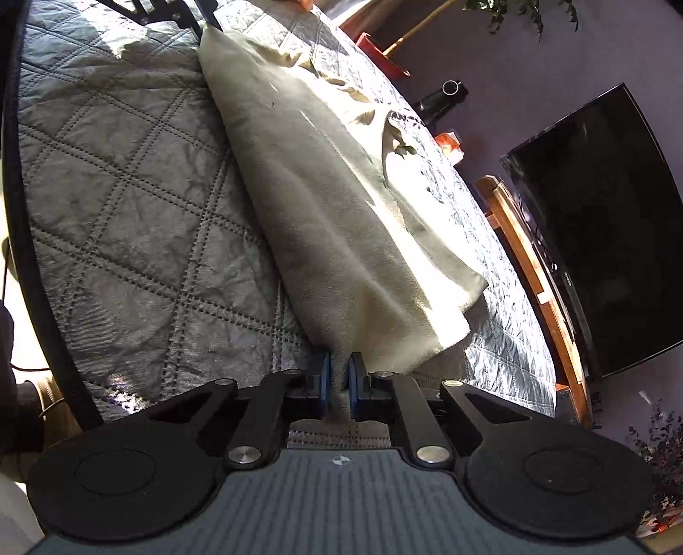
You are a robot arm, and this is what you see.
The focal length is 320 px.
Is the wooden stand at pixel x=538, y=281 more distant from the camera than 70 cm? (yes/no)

yes

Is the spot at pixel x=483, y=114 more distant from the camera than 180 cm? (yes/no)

no

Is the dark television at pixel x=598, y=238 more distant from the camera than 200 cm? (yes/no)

no

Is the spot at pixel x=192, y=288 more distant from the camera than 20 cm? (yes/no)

no

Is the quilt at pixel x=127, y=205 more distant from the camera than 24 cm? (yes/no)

no

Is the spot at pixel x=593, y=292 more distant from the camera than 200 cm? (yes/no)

no

